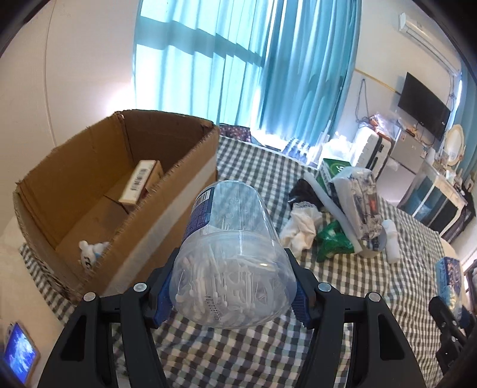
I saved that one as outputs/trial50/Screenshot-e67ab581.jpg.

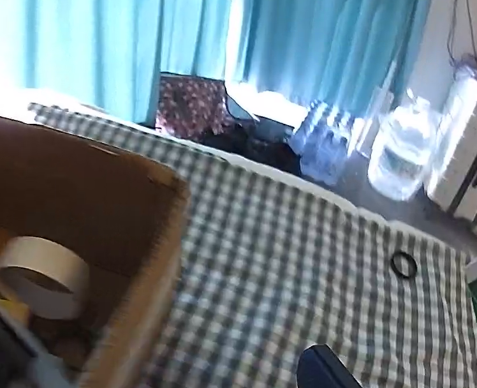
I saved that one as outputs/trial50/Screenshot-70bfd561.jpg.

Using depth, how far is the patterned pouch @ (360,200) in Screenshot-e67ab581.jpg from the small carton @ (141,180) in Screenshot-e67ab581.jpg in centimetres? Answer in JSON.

{"answer_cm": 31.1}

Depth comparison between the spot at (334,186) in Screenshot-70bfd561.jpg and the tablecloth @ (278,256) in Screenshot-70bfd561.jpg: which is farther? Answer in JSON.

{"answer": "spot at (334,186) in Screenshot-70bfd561.jpg"}

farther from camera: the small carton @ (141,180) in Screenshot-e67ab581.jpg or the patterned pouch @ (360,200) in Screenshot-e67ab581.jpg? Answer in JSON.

{"answer": "patterned pouch"}

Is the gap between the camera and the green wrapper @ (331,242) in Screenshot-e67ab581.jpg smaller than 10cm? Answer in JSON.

{"answer": false}

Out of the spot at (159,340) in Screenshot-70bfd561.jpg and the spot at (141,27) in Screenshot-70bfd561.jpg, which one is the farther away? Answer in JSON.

{"answer": "spot at (141,27) in Screenshot-70bfd561.jpg"}

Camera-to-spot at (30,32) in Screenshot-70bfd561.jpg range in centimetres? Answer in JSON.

{"answer_cm": 74.5}

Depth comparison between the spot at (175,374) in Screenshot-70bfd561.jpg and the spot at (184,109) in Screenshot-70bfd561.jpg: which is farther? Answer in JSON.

{"answer": "spot at (184,109) in Screenshot-70bfd561.jpg"}

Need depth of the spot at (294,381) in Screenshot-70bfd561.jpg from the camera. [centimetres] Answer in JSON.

{"answer_cm": 31.1}

